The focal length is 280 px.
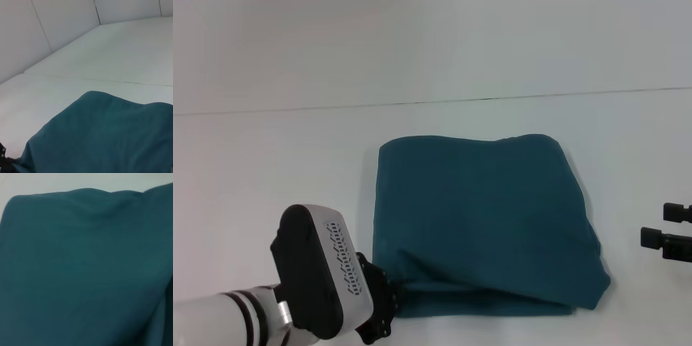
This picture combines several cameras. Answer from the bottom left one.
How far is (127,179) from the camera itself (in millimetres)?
399

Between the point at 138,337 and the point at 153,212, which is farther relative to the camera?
the point at 153,212

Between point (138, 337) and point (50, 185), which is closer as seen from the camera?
point (138, 337)

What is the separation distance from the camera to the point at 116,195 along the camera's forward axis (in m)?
0.31

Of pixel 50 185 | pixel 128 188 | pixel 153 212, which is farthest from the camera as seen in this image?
pixel 50 185

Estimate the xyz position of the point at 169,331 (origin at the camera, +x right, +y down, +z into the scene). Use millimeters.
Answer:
(64, 56, 221)

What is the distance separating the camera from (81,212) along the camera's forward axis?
306 millimetres

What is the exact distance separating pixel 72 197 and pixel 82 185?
4.64 inches

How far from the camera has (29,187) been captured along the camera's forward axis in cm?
49.4

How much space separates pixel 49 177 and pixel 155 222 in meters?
0.28

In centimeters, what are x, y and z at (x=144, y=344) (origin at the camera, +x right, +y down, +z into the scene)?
(4.5, 6.6, 22.0)

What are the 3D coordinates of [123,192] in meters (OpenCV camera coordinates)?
(0.041, -0.074, 0.310)

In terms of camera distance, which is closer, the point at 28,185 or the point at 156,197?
the point at 156,197

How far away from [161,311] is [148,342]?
0.03 metres

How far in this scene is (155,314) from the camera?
22.7 cm

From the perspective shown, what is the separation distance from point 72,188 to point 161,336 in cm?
28.7

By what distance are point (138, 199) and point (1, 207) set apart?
0.28 metres

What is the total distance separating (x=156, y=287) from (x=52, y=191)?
0.28m

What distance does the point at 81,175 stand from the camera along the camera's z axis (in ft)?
1.49

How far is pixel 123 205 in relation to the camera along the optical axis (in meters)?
0.30

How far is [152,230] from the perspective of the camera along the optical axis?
268 mm

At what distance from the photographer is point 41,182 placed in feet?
1.61

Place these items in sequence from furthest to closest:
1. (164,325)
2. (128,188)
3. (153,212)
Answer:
1. (128,188)
2. (153,212)
3. (164,325)
